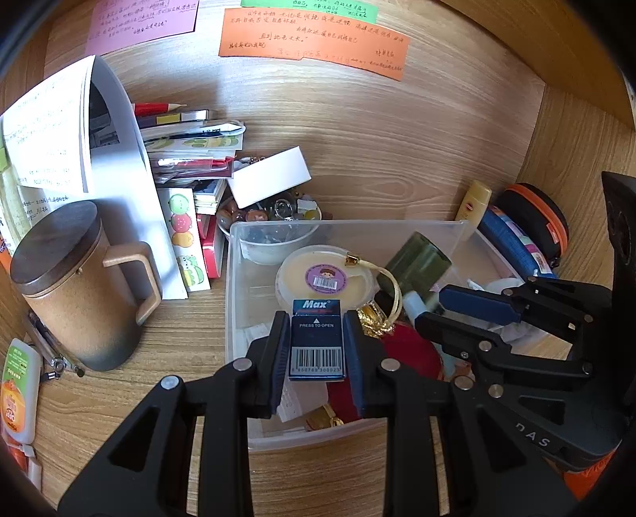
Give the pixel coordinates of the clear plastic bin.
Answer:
[235,278]

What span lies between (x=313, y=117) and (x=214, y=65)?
0.128 m

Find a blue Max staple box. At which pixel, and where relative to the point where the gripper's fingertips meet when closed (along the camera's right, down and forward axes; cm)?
(317, 338), offset (0.0, 0.5, -1.6)

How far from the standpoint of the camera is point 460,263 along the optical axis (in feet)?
0.889

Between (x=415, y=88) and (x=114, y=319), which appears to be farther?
(x=415, y=88)

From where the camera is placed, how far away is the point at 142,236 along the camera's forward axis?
154mm

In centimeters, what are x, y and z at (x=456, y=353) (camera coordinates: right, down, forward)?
(7.3, 5.1, 10.7)

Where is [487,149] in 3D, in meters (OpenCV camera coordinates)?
(0.280, -0.178, 0.304)

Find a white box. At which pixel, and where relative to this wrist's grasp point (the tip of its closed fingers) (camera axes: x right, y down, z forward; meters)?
[270,179], offset (-0.042, -0.103, 0.075)

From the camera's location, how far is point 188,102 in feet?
0.639

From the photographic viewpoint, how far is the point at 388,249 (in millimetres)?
240

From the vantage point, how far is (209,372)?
0.530 ft

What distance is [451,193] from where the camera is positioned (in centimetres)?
35.1

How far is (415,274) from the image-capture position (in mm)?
168

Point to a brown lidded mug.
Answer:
(80,286)

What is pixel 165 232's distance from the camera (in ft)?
0.525

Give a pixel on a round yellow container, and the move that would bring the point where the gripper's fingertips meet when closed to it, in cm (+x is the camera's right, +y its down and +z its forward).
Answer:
(324,274), offset (0.5, -2.3, 3.7)

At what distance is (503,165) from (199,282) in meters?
0.503

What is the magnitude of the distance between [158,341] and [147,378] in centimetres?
3.7

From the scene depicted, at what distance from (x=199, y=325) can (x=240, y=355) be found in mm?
103

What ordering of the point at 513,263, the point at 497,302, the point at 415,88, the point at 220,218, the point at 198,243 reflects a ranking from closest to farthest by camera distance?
1. the point at 497,302
2. the point at 198,243
3. the point at 220,218
4. the point at 415,88
5. the point at 513,263

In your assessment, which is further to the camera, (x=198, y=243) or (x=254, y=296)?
(x=254, y=296)
